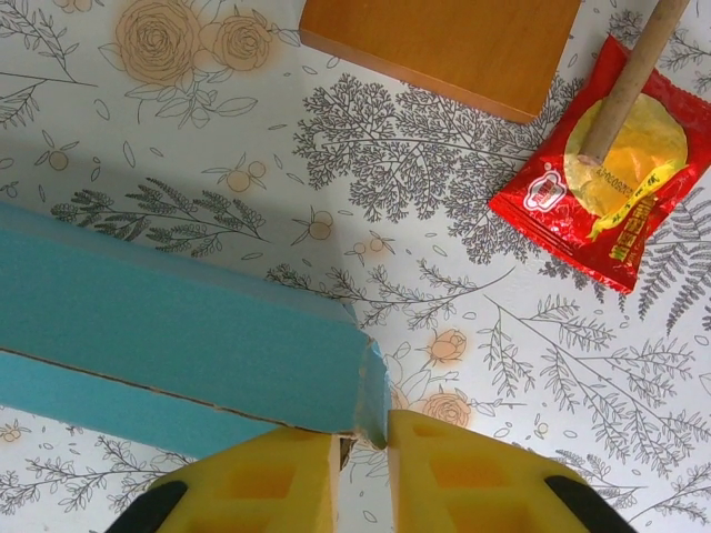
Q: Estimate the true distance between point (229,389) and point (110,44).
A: Approximately 206 mm
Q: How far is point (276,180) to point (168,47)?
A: Approximately 83 mm
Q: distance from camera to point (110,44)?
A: Approximately 209 mm
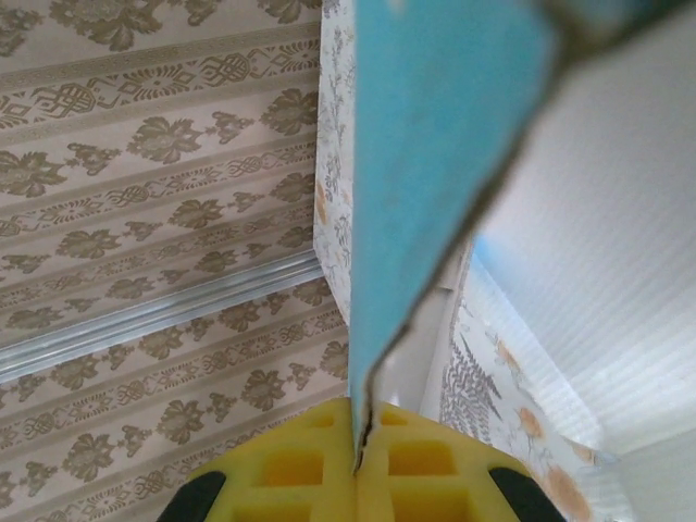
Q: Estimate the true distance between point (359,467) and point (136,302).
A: Approximately 724 mm
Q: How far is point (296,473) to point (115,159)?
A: Approximately 442 mm
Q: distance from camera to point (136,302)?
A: Approximately 694 mm
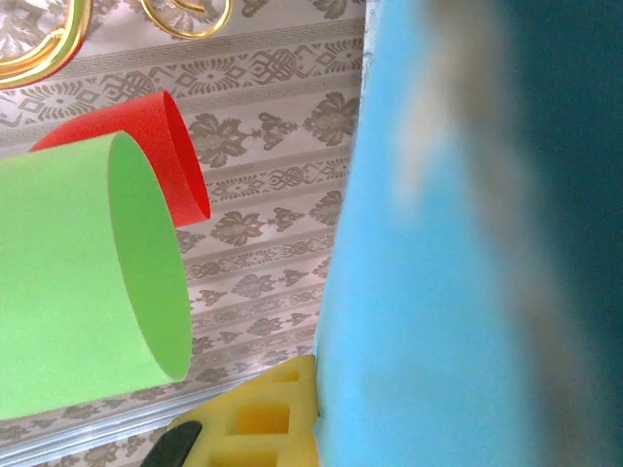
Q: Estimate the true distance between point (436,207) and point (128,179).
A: Approximately 95 mm
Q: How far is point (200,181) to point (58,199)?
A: Approximately 165 mm
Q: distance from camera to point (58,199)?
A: Approximately 94 mm
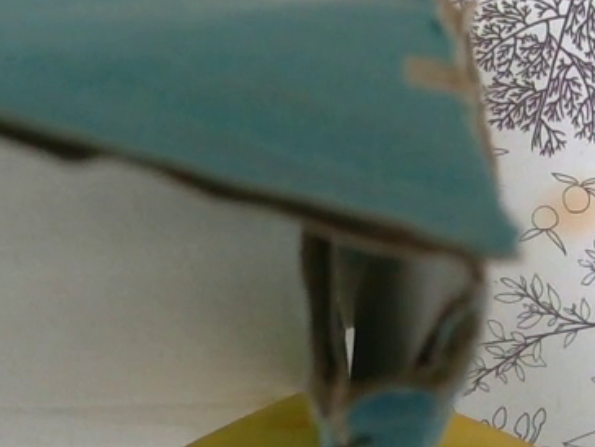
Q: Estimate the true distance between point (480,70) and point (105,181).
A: Approximately 87 mm
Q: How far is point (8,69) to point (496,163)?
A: Approximately 105 mm
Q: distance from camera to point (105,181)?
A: Approximately 134 mm
